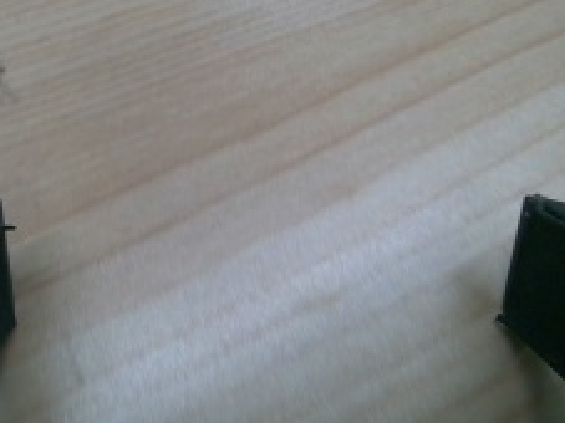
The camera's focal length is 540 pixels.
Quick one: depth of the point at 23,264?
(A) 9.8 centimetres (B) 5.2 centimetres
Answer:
(A) 9.8 centimetres
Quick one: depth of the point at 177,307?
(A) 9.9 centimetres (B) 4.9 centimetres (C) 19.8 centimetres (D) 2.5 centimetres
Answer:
(A) 9.9 centimetres
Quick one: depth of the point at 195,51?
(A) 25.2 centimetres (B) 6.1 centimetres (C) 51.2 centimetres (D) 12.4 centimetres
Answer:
(D) 12.4 centimetres
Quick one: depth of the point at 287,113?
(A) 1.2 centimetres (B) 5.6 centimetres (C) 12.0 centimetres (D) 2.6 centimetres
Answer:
(C) 12.0 centimetres
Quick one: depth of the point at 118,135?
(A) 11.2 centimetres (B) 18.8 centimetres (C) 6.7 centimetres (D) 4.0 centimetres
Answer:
(A) 11.2 centimetres
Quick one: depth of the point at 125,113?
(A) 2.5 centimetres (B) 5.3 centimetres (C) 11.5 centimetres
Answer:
(C) 11.5 centimetres
